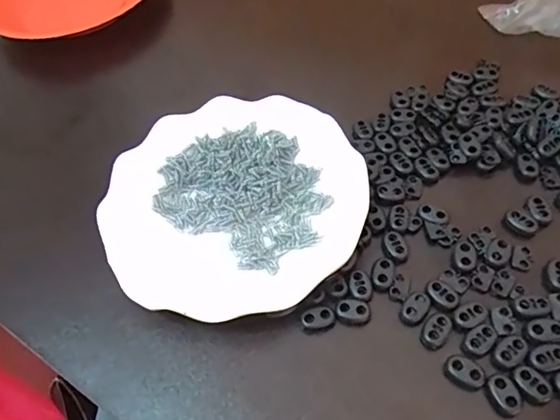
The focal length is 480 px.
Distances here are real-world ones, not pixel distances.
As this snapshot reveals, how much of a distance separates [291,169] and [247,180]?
1.32 inches

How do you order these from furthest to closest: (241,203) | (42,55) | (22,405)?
(22,405) > (42,55) > (241,203)

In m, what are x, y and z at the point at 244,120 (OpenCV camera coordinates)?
(-0.028, -0.071, 0.373)

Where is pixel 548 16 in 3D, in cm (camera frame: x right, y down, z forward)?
(23.1, -16.6, 40.8)

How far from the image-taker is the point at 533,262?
12.01 inches

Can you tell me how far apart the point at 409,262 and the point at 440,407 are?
8.9 centimetres

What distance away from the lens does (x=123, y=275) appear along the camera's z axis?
0.302 m

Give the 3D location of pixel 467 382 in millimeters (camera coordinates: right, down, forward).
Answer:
(105, 97, 266)

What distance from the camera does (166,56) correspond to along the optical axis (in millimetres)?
530

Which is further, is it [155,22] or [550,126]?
[155,22]

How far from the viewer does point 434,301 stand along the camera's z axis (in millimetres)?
294

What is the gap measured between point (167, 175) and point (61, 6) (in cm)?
36.1

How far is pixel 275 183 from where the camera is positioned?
1.135 feet

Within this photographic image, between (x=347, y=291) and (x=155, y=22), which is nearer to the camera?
(x=347, y=291)

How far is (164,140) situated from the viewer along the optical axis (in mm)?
366

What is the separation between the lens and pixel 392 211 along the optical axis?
33.1cm

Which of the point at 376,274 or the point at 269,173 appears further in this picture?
the point at 269,173

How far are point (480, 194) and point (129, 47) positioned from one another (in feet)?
1.249

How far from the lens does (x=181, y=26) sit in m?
0.523

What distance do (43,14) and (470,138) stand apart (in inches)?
21.35

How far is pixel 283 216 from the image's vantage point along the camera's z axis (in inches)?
13.25

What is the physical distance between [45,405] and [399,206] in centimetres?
85.4

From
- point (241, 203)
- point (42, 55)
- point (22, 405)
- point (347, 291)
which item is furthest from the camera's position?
point (22, 405)
